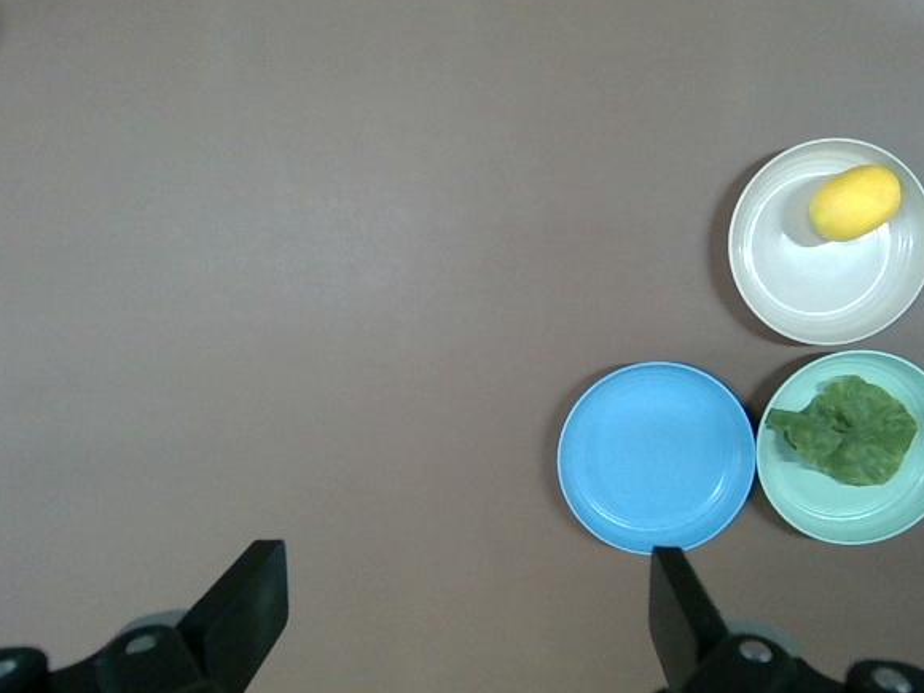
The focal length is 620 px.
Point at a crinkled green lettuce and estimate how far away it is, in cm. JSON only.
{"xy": [849, 429], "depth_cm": 62.0}
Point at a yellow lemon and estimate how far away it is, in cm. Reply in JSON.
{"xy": [853, 203], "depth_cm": 54.7}
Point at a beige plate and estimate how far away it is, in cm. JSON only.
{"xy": [813, 289], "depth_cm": 61.2}
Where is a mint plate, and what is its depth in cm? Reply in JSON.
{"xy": [853, 512], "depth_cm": 63.1}
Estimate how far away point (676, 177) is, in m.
0.614
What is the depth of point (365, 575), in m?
0.662
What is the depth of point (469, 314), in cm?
63.3
